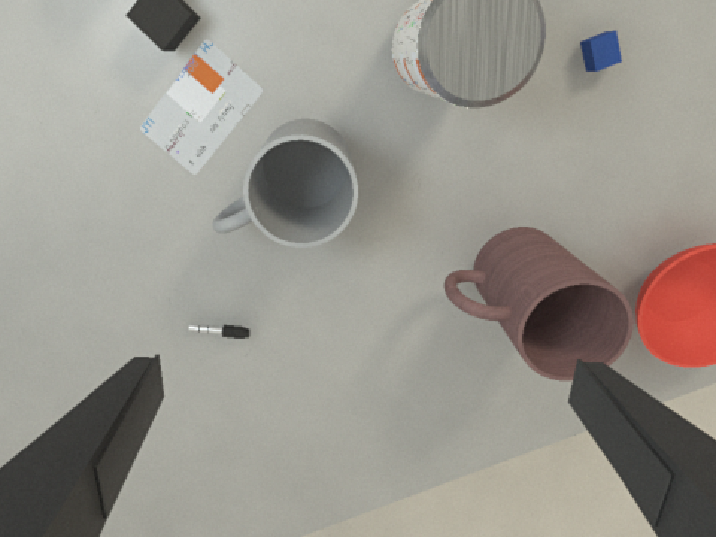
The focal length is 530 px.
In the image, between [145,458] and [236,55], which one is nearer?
[236,55]

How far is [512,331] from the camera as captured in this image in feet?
1.19

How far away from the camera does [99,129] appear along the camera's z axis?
0.40 m

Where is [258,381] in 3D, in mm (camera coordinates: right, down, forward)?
(-92, 104, 485)

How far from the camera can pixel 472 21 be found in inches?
10.75

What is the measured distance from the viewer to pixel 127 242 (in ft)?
1.41

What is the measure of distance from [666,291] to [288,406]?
1.129ft

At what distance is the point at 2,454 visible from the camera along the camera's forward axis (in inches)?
19.71

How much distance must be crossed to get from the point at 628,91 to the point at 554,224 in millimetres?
110

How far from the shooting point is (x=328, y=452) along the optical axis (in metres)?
0.52

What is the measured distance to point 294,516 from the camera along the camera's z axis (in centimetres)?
54.8

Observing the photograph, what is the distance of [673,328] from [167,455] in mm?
477

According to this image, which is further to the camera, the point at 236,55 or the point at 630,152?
the point at 630,152

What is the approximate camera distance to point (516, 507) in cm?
158.9

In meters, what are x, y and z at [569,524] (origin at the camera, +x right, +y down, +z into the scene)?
(0.619, 0.756, 1.622)

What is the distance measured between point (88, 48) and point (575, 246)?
1.340 ft
